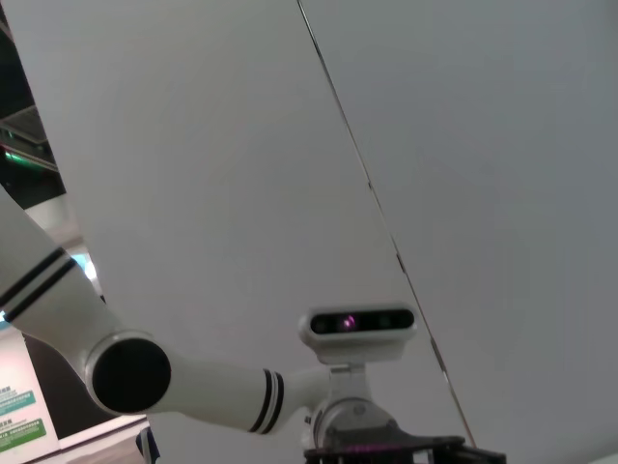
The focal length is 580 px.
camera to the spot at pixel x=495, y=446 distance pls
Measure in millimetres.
704
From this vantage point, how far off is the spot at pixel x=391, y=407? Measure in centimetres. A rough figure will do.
72
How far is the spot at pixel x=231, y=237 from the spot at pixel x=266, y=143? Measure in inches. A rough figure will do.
5
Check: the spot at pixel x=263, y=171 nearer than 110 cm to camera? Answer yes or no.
Yes
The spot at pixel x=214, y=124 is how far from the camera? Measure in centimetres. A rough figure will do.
78
